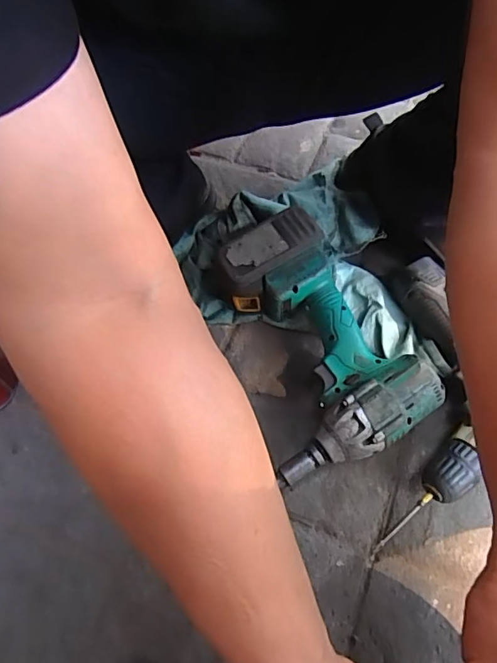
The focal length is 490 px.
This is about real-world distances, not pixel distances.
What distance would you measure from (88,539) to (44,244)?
1.085ft

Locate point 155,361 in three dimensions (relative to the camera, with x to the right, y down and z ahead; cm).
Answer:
(-4.3, 1.4, 22.9)

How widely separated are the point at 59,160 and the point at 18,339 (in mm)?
81

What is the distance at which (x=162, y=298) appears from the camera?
0.24 meters

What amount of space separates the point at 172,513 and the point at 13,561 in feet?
0.97

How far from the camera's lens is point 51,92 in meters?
0.18

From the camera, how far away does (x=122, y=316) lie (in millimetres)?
229

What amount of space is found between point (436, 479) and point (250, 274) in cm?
25.2

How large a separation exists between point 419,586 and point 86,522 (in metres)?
0.30

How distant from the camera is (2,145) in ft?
0.56

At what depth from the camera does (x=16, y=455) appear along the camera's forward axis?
1.579 feet

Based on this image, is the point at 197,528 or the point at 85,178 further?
the point at 197,528

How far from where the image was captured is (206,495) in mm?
226

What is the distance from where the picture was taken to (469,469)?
0.42m

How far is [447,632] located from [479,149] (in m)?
0.37

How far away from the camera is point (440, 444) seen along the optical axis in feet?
1.54

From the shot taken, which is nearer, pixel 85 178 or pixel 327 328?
pixel 85 178

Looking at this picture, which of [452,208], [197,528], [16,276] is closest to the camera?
[16,276]

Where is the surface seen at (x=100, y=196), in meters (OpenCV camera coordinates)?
(-0.061, -0.056, 0.204)

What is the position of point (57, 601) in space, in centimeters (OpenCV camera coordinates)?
(-16.2, 22.9, 41.8)

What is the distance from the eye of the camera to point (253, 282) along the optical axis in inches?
19.29

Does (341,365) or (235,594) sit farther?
(341,365)

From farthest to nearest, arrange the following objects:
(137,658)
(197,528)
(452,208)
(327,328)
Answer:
(327,328) → (137,658) → (452,208) → (197,528)
